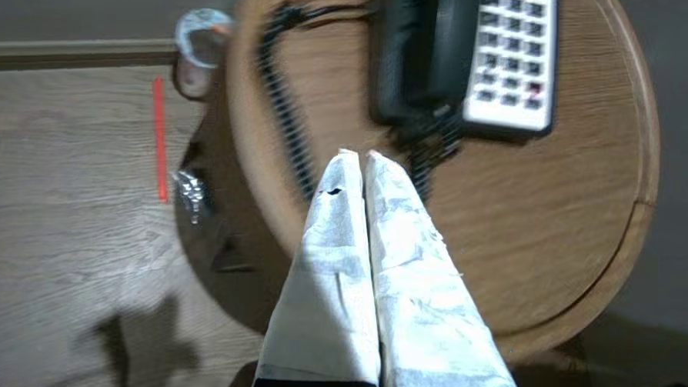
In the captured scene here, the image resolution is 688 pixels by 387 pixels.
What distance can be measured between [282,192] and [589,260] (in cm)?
27.8

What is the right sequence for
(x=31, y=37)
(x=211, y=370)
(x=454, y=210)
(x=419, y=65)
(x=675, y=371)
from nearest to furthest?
1. (x=419, y=65)
2. (x=454, y=210)
3. (x=31, y=37)
4. (x=211, y=370)
5. (x=675, y=371)

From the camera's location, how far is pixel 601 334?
113.9 cm

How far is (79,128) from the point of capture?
32.75 inches

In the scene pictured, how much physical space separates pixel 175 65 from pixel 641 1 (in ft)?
2.86

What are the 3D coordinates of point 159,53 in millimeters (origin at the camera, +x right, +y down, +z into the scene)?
(-324, -248, 868)

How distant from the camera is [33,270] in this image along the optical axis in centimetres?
76.9

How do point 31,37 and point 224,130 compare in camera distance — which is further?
point 31,37

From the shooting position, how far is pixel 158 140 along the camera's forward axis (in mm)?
883

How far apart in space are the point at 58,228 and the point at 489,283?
2.318ft

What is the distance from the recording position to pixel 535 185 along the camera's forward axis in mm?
430

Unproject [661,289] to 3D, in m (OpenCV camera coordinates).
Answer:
(0.615, 0.187, 0.995)

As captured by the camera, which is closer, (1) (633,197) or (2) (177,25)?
(1) (633,197)

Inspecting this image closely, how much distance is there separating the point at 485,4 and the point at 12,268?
0.78 meters

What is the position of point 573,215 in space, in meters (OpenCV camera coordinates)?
(0.199, 0.019, 0.441)

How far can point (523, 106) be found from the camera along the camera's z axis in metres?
0.39

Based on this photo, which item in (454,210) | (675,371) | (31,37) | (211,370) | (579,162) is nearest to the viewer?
(454,210)

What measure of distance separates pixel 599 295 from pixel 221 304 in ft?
2.07

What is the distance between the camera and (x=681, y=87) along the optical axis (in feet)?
2.98

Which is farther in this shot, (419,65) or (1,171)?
(1,171)

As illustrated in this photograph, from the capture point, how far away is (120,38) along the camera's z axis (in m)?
0.80

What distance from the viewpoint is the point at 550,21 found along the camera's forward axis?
0.41 meters

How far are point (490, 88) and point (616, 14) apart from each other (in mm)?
214
